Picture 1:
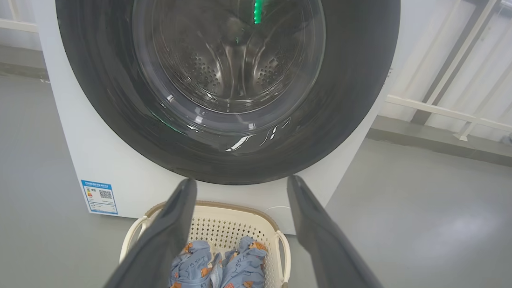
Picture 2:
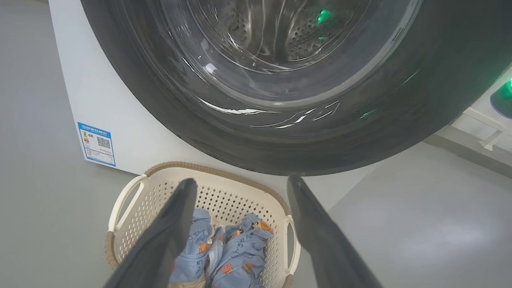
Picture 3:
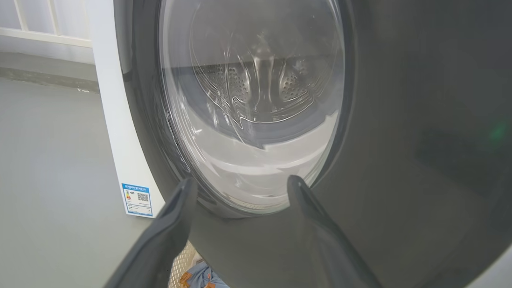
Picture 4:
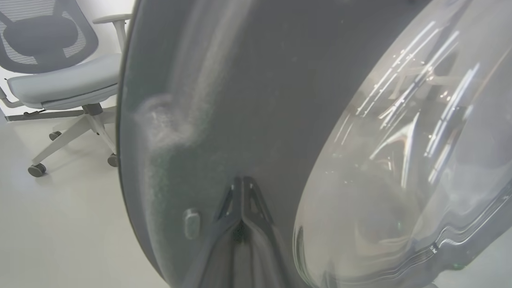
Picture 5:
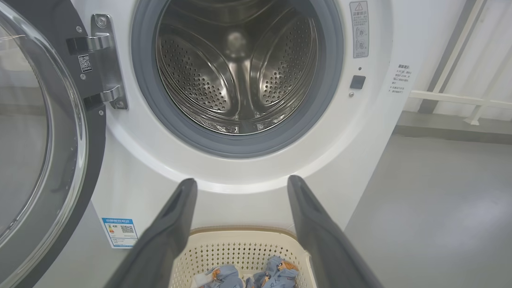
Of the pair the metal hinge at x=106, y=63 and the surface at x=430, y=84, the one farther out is the surface at x=430, y=84.
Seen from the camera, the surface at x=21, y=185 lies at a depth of 9.4 in.
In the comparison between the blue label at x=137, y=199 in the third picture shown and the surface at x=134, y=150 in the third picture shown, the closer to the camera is the surface at x=134, y=150 in the third picture shown.
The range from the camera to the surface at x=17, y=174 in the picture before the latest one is 41.0 in.
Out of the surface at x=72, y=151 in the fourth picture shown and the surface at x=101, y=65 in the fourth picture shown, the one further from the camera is the surface at x=72, y=151 in the fourth picture shown.
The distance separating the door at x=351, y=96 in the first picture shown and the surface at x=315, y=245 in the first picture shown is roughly 13.8 in.
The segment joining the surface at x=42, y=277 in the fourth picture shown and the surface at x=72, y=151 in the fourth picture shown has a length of 29.2 in.
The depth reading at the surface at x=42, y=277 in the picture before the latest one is 24.2 in.
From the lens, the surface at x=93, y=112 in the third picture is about 42.3 in away.
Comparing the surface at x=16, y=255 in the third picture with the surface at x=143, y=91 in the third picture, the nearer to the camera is the surface at x=143, y=91 in the third picture.
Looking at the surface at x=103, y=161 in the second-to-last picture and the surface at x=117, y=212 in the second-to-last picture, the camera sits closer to the surface at x=117, y=212 in the second-to-last picture.
